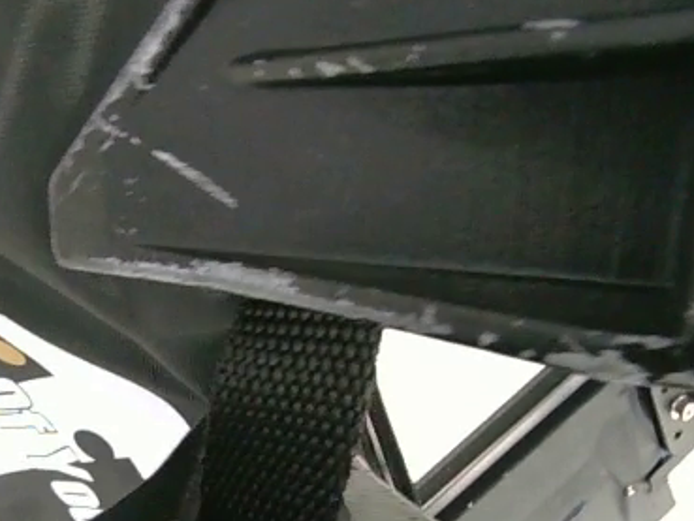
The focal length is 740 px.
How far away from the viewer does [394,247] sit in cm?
7.6

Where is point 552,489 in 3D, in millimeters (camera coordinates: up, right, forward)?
(-126, 112, 405)

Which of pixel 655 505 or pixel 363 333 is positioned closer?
pixel 363 333

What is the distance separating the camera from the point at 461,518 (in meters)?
0.38

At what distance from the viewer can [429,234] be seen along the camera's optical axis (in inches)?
2.91

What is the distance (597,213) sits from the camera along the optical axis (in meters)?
0.07

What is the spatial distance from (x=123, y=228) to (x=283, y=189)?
0.082 ft

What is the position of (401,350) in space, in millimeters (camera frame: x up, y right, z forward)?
(-40, 23, 326)

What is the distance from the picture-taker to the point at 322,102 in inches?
3.16

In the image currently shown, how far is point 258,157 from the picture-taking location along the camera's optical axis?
0.08 m

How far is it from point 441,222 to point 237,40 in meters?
0.03

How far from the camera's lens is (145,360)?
245mm

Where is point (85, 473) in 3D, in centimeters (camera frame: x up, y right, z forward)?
(-7.2, -8.9, 23.9)

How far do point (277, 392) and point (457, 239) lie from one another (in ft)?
0.11

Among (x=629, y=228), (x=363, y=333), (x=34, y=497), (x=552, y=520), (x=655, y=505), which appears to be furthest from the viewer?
(x=655, y=505)

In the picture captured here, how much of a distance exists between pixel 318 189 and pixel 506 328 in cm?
2.6

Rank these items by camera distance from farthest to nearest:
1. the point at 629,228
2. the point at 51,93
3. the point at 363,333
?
the point at 51,93 > the point at 363,333 > the point at 629,228

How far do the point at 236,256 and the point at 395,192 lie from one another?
21 mm

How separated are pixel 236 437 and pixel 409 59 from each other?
0.05 meters

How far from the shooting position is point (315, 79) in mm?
80

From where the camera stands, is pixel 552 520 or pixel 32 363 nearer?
pixel 32 363

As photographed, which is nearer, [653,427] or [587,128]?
[587,128]

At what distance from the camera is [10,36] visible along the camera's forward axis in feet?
0.68
